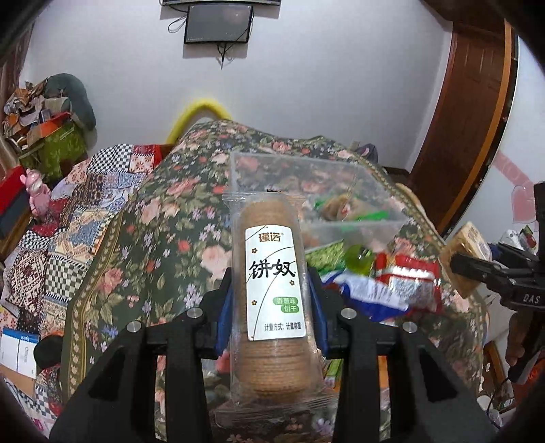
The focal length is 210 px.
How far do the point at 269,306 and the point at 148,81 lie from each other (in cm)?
151.5

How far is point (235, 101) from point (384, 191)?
4.157 feet

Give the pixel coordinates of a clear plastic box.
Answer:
(238, 170)

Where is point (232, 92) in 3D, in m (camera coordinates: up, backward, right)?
(0.844, -1.189, -0.271)

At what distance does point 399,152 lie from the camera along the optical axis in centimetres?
183.4

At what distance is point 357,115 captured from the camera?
147.8cm

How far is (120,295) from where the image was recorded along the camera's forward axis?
220 millimetres

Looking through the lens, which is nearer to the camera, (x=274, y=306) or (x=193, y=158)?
(x=274, y=306)

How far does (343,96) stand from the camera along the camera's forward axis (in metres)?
1.342

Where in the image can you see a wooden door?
(460, 136)

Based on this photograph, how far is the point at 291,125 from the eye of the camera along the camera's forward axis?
4.778 ft

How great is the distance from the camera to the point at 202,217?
0.987ft

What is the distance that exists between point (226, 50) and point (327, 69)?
2.337 ft

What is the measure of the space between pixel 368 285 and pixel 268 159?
0.779 feet

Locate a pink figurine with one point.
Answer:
(36, 194)

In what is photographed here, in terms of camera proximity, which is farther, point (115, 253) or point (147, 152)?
point (147, 152)

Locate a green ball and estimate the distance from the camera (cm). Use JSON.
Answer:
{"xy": [358, 261], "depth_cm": 25.0}

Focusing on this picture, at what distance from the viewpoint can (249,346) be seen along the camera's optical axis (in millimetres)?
73

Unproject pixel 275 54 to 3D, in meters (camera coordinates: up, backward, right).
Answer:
(1.080, -1.052, 0.018)

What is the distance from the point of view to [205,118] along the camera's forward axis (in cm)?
124.7

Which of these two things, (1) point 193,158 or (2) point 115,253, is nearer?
(2) point 115,253

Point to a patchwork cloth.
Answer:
(68,221)

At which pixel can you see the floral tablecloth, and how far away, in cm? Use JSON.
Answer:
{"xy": [164, 217], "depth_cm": 29.6}
